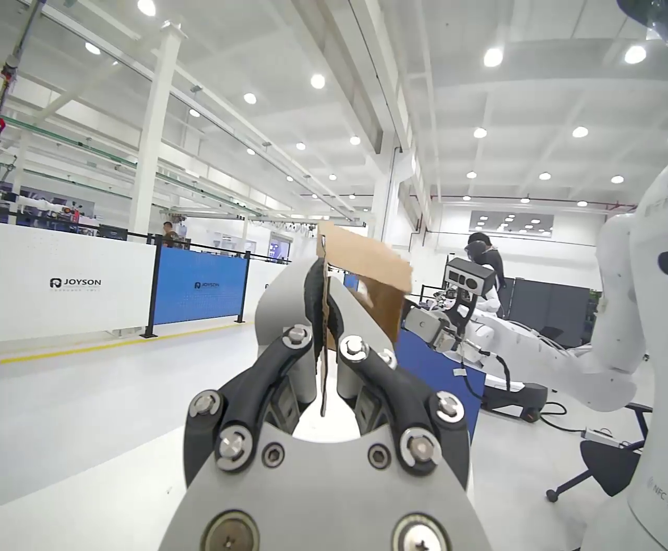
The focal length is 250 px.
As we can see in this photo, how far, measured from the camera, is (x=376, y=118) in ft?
14.38

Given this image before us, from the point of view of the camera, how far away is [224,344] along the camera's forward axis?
9.608ft

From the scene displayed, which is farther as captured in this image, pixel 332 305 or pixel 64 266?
pixel 64 266

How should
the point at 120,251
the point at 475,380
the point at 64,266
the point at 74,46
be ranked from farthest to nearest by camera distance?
1. the point at 74,46
2. the point at 120,251
3. the point at 64,266
4. the point at 475,380

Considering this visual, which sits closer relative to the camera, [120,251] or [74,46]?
[120,251]

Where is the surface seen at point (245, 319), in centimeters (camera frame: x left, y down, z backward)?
(130.2, 60.7, -407.4)

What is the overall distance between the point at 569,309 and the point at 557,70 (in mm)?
3695

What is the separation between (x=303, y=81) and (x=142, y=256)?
133.81 inches

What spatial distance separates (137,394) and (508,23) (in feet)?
16.22

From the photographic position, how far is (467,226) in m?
6.83

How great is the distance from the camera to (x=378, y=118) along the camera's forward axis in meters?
4.38

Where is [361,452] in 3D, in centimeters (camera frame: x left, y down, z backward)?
(-0.9, 4.1, -5.9)

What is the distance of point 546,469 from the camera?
4.894ft

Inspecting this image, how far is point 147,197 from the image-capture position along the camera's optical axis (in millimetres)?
2848

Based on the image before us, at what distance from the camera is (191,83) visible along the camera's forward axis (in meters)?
3.58

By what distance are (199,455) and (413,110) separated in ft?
17.43

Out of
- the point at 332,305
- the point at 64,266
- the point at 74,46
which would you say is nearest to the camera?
the point at 332,305

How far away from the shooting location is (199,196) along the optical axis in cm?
555.5

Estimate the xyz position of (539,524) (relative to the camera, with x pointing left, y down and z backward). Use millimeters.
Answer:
(-1063, 1200, -1073)

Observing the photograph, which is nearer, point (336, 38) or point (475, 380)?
point (475, 380)

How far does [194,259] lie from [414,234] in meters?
5.88

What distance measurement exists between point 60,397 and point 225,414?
2239 mm

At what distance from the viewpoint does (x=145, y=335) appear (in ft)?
8.87
